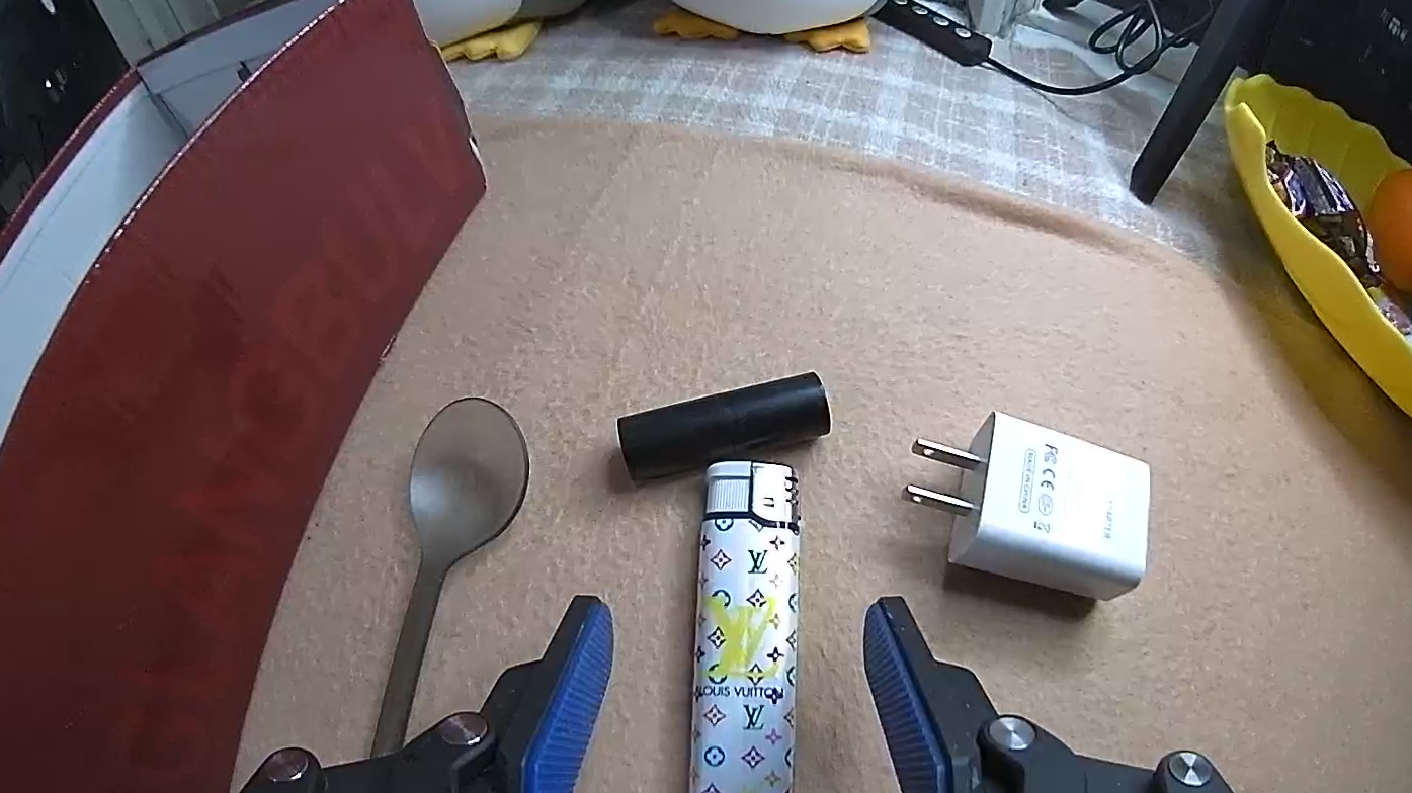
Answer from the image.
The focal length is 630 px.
Input: What distance separates the white charger plug at (1048, 522) from the black cylinder at (724, 426), in millimeters?
Output: 81
Input: What distance separates the patterned white lighter at (746, 643) from the metal spoon at (450, 527), in millimeters?
Output: 83
Input: Longest visible extent of the black cylinder, in millimeters?
Output: 52
